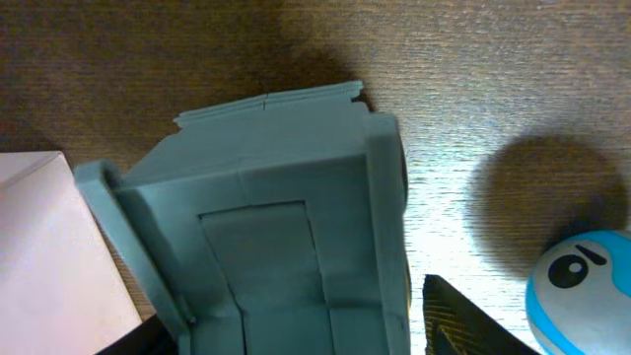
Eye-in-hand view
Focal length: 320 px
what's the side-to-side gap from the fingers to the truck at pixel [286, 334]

left by 0.6 centimeters

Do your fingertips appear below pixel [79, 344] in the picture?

no

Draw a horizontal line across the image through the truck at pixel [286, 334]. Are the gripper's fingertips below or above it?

above

